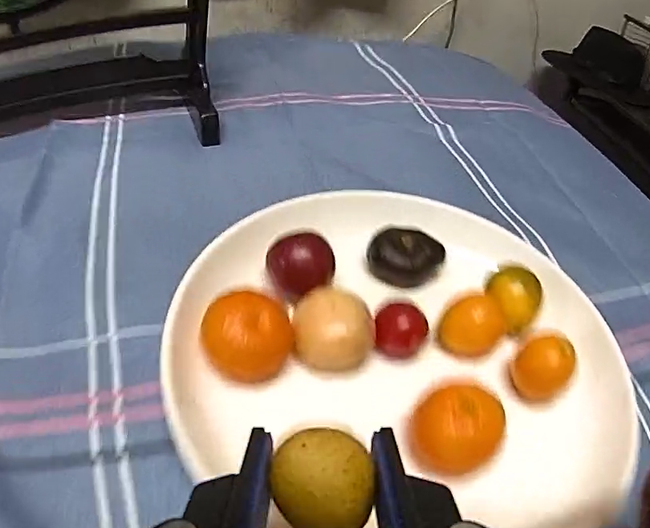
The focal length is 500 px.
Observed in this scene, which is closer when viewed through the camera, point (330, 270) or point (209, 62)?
point (330, 270)

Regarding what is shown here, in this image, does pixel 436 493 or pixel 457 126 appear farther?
pixel 457 126

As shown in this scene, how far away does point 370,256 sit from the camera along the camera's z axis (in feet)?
0.988

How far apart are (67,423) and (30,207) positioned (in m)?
0.184

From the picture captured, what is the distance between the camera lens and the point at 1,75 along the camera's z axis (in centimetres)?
37.2

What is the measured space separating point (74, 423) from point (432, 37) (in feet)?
3.865

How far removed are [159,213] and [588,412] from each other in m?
0.310

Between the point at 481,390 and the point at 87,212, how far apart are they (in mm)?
285

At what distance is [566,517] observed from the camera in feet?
0.629

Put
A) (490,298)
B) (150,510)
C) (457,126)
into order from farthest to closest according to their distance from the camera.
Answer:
(457,126) → (490,298) → (150,510)

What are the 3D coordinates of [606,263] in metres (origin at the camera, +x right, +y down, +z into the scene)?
(0.228, -0.005, 0.354)

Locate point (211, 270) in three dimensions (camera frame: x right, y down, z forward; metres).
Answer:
(-0.061, 0.003, 0.261)

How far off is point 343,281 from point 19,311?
0.657 feet

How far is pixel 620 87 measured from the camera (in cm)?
102.7

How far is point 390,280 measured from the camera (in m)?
0.298

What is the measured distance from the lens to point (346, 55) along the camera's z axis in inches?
22.73

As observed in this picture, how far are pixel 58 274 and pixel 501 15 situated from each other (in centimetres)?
125.6

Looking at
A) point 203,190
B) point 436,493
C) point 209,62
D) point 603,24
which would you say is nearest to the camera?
point 436,493

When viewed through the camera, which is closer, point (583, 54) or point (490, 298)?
point (490, 298)

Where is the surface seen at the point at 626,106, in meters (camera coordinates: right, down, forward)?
(0.710, -0.392, 0.973)

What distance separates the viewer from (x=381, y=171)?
1.316ft

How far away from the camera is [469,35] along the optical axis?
115.1 cm

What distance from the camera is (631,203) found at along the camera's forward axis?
0.441m
